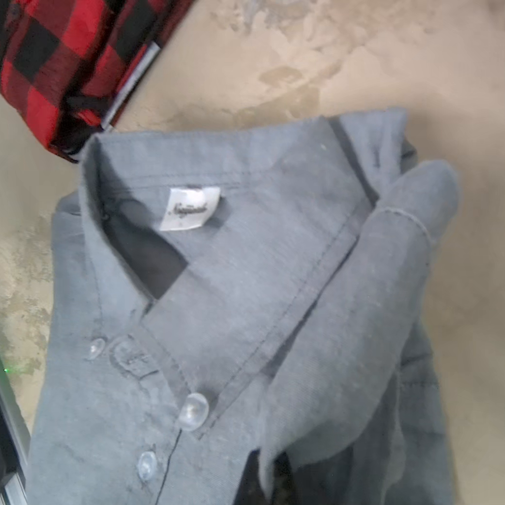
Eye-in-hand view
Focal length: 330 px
The side of the gripper that the pale button at 195,408 is on is the left.
The side of the gripper that the white label at 192,202 is on is the left.
Moving straight along its axis, the tool tip reaches the level of the pale button at 195,408 after 3.4 cm.
Along the tool axis, the white label at 192,202 sits beyond the tool tip by 10.6 cm.
Only counting the approach direction, the cloth at 260,311 is forward of the fingertip plane by 4.8 cm.
